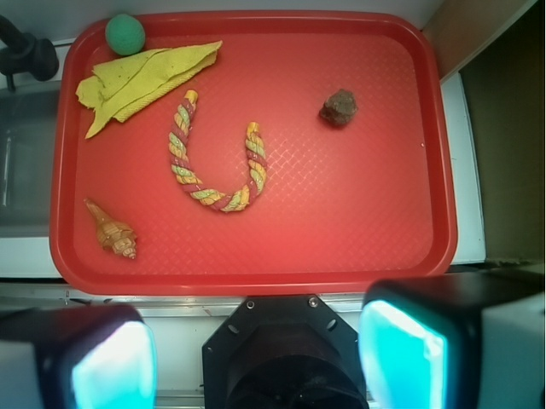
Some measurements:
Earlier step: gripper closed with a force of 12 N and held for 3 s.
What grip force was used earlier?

12 N

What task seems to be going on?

Picking up assorted objects from a tray

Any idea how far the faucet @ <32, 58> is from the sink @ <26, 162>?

roughly 11.4cm

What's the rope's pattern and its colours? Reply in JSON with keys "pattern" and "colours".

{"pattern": "twisted stripes", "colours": ["yellow", "red", "pale green"]}

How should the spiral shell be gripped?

Gently, around its wider body

